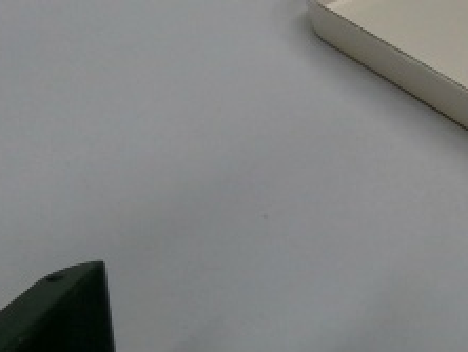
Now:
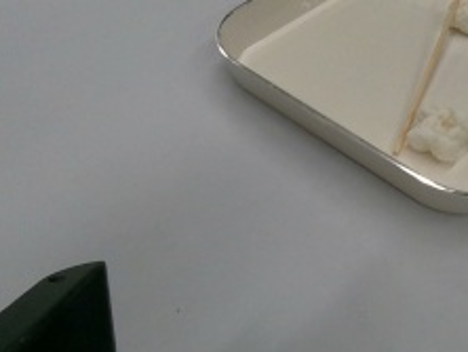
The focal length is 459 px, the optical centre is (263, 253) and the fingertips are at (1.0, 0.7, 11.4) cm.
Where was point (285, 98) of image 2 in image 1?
[372, 40]
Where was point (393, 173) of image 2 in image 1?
out of view
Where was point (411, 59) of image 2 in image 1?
out of view
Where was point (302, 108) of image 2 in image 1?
[388, 49]
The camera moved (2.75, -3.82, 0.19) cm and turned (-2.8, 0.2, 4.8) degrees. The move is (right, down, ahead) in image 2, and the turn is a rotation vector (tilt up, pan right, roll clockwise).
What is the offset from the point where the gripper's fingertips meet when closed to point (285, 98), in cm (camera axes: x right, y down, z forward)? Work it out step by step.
Same point in image 1: (372, 40)
Lens distortion: small
Without the rotation = (372, 40) rotated by (2.8, -0.2, -4.8) degrees = (353, 4)
Disparity in y = 4 − 98 = -94 px
Pixels from centre = 4 − 253 = -249 px
Depth = (focal length × move down − pixels from centre × move ahead) ÷ disparity = (459 × (-3.82) − (-249) × 0.19) ÷ (-94) = (-1753.38 − (-47.31)) ÷ (-94) = -1706.07 ÷ (-94) = 18.1 cm
Right of the camera = (x − centre x) × depth ÷ focal length = (285 − 263) × 18.1 ÷ 459 = 0.9 cm
Down from the camera = (y − centre y) × depth ÷ focal length = (98 − 253) × 18.1 ÷ 459 = -6.1 cm
Offset = (right, down, depth) − fingertips = (0.9, -6.1, 18.1) − (1.0, 0.7, 11.4) = (-0.1, -6.8, 6.7) cm
Would the fingertips close on that exact spot? no
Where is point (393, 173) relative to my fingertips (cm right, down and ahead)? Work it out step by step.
Same point in image 1: out of view, so can't triangulate
Depth ≈ 16.7 cm
Right of the camera = (x − centre x) × depth ÷ focal length = (393 − 263) × 16.7 ÷ 459 = 4.7 cm
Down from the camera = (y − centre y) × depth ÷ focal length = (173 − 253) × 16.7 ÷ 459 = -2.9 cm
Offset = (right, down, depth) − fingertips = (4.7, -2.9, 16.7) − (1.0, 0.7, 11.4) = (3.7, -3.6, 5.3) cm
Would the fingertips close on that exact spot? no
